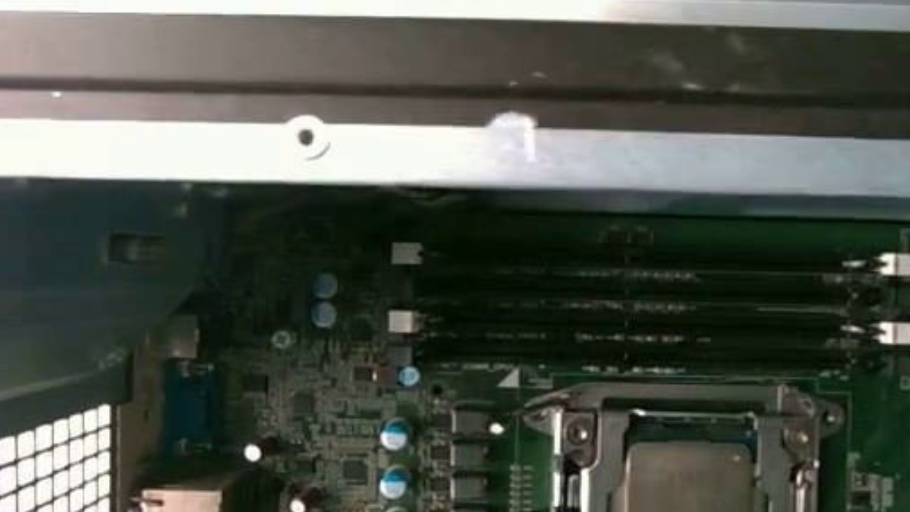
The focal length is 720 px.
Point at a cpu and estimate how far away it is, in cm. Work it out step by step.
Location: (691, 509)
Opposite edges: (621, 511), (751, 511)
Size in pixels = 751 - 621 = 130 px
Actual size ≈ 4.0 cm
Distance from the camera = focal length * actual size / size in pixels = 720 * 4.0 / 130 = 22.2 cm
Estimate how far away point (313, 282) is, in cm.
22.7
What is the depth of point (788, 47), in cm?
7.8
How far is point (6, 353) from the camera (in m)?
0.121
